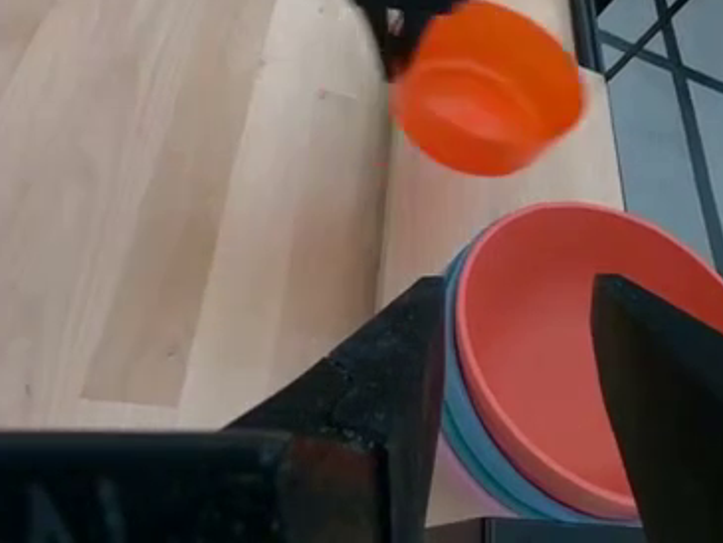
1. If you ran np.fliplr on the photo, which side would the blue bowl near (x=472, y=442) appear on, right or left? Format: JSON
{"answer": "left"}
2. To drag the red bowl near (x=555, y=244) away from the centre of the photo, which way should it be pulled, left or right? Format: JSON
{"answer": "right"}
